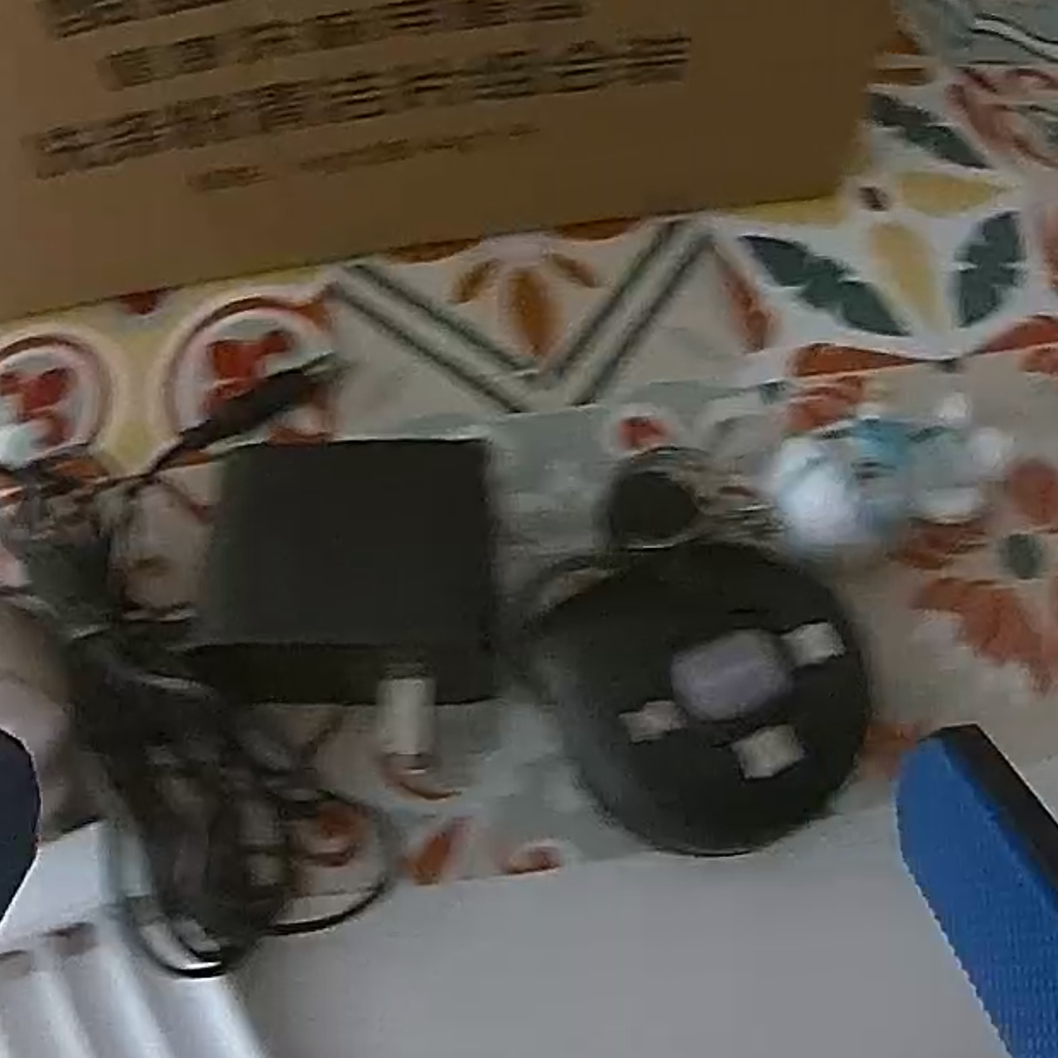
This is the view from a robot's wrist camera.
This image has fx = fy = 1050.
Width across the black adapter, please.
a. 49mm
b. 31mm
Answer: a
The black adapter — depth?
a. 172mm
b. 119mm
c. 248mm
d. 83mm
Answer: a
